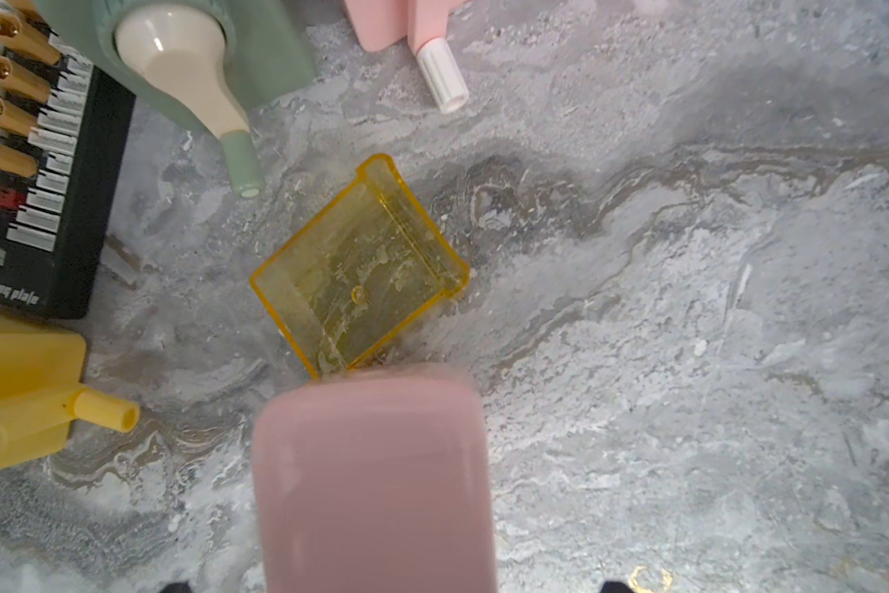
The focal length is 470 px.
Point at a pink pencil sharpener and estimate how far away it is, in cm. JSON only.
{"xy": [367, 445], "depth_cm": 10.1}
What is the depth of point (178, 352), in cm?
19.1
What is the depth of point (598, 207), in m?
0.167
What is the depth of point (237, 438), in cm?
18.8
